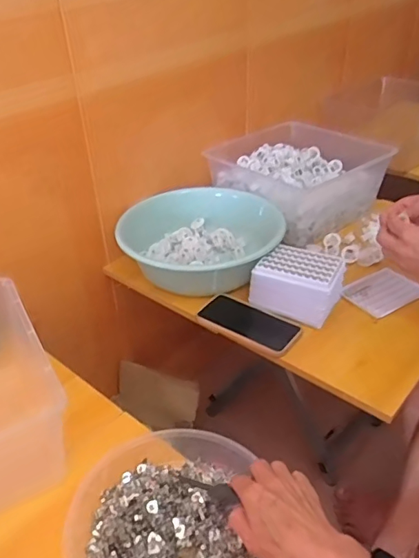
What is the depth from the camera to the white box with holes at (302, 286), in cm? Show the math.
Edges: (252, 270), (340, 299)
Real span parallel to the image plane ≈ 15.4 cm
Span in pixels = √((340 − 252)² + (299 − 270)²) = 93 px
Focal length ≈ 490 px
Distance = focal length × real span ÷ span in pixels = 490 × 15.4 ÷ 93 = 81.1 cm
